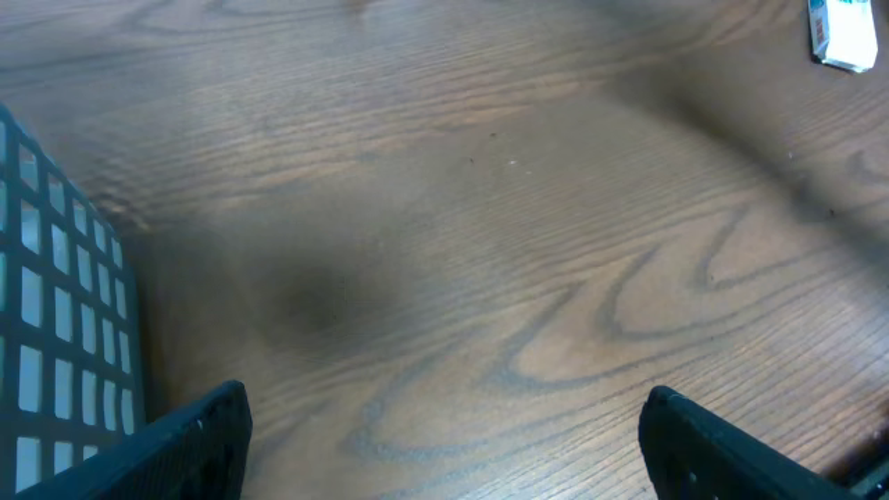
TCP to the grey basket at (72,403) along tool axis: 8cm
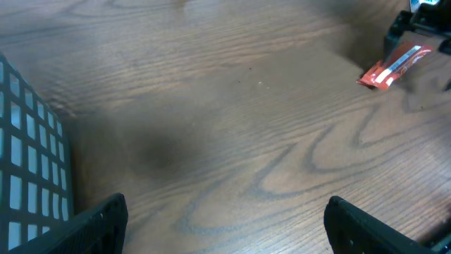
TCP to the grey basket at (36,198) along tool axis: 8cm
